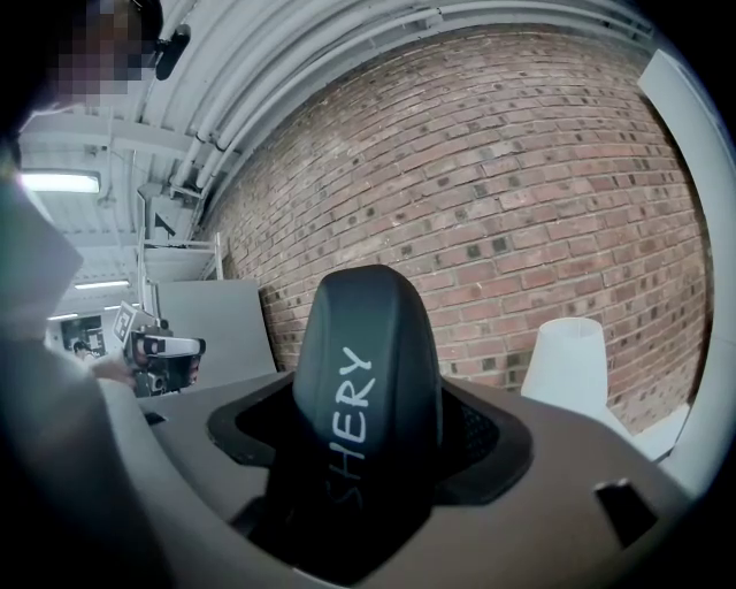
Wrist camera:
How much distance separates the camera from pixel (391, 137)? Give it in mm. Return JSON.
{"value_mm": 548}
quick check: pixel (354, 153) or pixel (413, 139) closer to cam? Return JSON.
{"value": "pixel (413, 139)"}
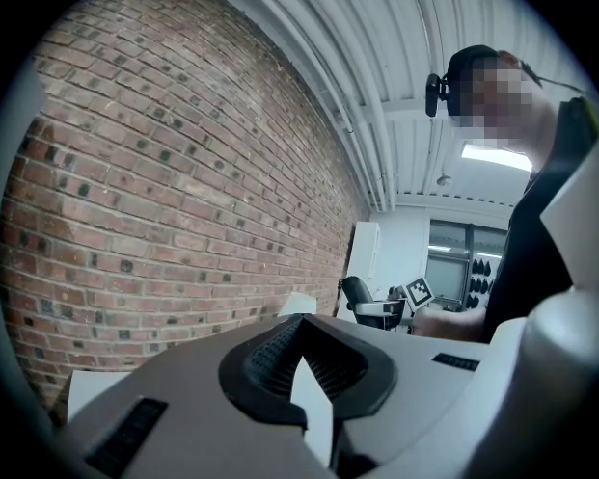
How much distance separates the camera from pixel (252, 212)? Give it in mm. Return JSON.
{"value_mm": 636}
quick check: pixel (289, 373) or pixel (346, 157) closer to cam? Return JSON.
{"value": "pixel (289, 373)"}
